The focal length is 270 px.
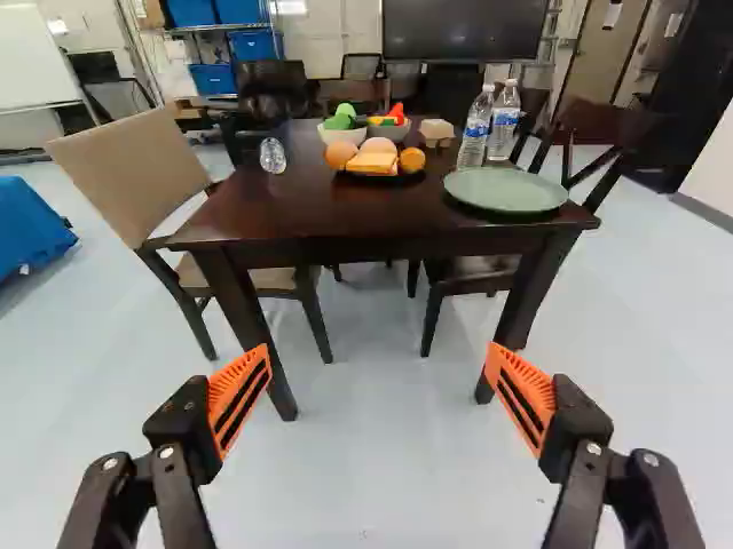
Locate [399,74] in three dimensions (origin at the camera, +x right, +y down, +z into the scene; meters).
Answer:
(0.226, -2.359, 3.003)

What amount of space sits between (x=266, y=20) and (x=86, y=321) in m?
2.910

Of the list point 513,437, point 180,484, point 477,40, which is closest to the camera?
point 180,484

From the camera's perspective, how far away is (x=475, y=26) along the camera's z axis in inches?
96.08

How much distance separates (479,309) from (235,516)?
117.0cm

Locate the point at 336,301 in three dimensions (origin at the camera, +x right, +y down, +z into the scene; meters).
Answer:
(-0.211, 0.074, 1.358)

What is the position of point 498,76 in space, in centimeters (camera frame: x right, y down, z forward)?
(160.6, -282.5, 359.5)

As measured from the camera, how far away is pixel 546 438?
0.115 meters

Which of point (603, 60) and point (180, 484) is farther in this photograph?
point (603, 60)

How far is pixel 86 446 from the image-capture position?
85.1cm

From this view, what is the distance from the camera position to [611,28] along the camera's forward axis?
11.442 feet

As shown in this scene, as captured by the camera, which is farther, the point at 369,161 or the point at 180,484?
the point at 369,161

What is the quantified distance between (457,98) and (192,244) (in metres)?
3.362

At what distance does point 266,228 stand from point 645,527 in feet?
1.662

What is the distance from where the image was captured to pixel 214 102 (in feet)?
10.161

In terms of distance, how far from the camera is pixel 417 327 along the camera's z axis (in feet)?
4.011

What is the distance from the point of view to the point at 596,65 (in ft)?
12.366

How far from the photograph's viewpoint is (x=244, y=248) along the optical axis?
0.450 meters

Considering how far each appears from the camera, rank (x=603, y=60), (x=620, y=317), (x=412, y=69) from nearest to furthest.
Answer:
(x=620, y=317)
(x=412, y=69)
(x=603, y=60)

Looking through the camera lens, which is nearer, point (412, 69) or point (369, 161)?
point (369, 161)

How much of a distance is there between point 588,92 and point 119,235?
5.712 metres

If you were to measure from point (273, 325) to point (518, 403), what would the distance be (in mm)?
1234

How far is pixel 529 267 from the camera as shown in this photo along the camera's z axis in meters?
0.572
